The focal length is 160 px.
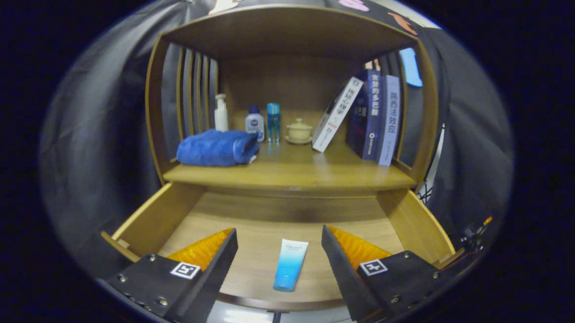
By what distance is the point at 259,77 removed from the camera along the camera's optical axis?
49.6 centimetres

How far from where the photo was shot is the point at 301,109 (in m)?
0.54

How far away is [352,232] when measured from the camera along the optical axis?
28.0cm

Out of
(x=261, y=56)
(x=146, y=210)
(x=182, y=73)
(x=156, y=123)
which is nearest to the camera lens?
(x=146, y=210)

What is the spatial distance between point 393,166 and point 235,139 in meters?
0.37

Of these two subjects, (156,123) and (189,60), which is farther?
(189,60)

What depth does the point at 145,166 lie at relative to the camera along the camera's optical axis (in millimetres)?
524

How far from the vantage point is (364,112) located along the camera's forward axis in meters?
0.36

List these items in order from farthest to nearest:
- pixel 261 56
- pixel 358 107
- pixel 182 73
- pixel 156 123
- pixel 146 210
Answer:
1. pixel 261 56
2. pixel 358 107
3. pixel 182 73
4. pixel 156 123
5. pixel 146 210

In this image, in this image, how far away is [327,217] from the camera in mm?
328

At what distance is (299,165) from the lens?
334mm

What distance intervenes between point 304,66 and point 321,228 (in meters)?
0.57

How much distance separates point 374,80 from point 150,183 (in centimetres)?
94.5

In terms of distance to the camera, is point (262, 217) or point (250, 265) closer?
point (250, 265)

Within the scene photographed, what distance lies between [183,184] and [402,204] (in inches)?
19.07

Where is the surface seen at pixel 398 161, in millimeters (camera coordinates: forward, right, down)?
(330, 273, -4)

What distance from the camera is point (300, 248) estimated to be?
24.2 centimetres

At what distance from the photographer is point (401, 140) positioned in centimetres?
31.9

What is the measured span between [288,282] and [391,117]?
1.341ft

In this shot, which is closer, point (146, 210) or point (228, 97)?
point (146, 210)

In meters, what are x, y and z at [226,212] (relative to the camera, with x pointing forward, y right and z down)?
(0.330, -0.137, 0.132)

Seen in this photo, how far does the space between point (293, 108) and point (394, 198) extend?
17.60 inches

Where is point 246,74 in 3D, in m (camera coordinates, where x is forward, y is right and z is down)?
(0.489, -0.140, -0.360)
